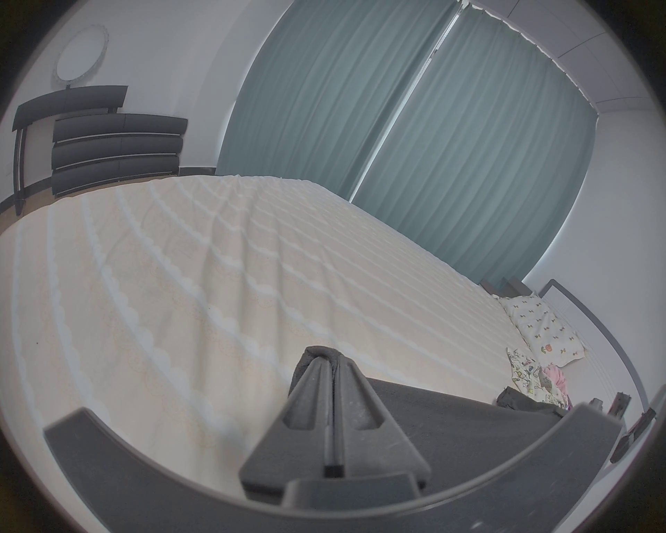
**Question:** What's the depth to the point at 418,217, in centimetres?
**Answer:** 135.3 centimetres.

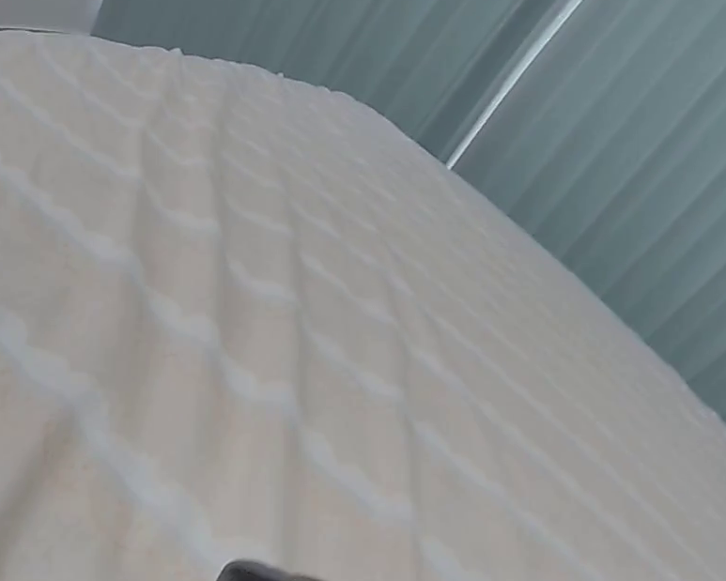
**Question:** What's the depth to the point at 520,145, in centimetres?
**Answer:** 148.8 centimetres.

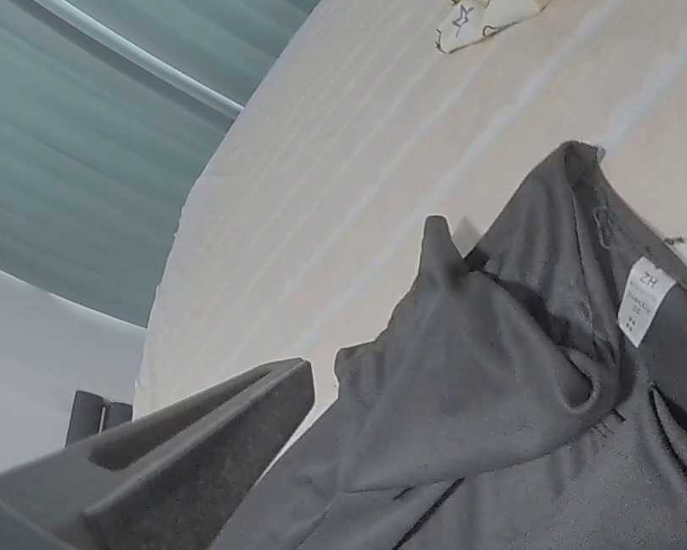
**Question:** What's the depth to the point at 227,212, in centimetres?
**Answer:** 90.6 centimetres.

